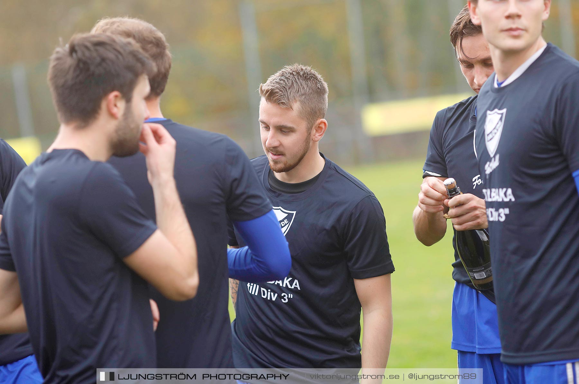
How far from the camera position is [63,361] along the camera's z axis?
4297 millimetres

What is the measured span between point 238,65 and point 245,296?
59.4m

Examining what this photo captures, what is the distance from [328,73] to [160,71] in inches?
2296

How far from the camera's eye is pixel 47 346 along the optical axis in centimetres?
436

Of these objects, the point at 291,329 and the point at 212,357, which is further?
the point at 291,329

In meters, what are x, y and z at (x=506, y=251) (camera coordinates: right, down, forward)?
(0.85, 0.23, 4.92)

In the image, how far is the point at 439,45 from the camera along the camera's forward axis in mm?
60406

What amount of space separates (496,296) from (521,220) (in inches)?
18.3

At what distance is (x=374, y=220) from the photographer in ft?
21.6

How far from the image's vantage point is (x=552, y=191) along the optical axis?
15.3ft

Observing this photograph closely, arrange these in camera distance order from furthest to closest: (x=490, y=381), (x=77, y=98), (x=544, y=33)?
(x=544, y=33) > (x=490, y=381) > (x=77, y=98)

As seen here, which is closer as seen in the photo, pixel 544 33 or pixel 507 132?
pixel 507 132

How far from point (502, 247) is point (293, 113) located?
2.28 m

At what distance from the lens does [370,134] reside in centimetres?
5603

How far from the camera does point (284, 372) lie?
21.3 ft

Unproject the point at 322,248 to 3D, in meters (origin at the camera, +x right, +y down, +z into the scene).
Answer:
(0.18, 0.30, 6.61)

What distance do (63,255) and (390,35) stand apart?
60181mm

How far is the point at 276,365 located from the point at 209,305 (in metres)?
1.75

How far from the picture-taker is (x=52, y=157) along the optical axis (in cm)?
425

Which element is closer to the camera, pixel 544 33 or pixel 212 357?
pixel 212 357

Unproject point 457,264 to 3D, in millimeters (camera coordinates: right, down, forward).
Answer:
(953, 410, 7098)

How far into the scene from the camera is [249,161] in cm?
520

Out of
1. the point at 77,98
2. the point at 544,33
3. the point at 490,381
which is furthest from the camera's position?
the point at 544,33
